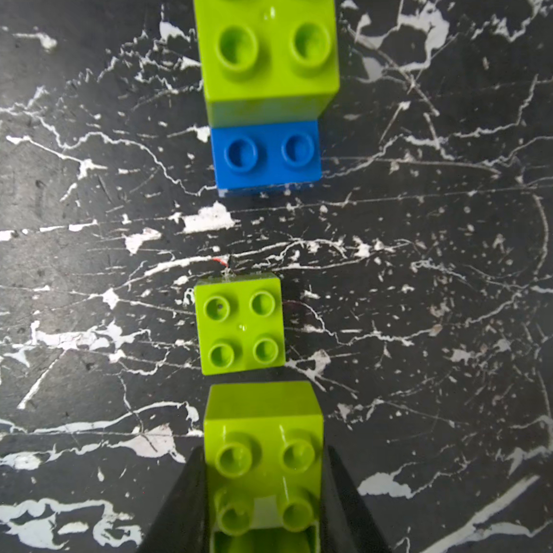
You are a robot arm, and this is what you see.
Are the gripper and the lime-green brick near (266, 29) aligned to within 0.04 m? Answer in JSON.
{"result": false}
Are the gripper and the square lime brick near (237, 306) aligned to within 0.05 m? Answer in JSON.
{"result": true}
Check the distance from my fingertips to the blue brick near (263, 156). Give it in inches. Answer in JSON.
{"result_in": 3.3}
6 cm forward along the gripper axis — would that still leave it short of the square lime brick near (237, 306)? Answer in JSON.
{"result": false}
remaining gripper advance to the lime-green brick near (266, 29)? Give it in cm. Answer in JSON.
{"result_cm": 2.5}
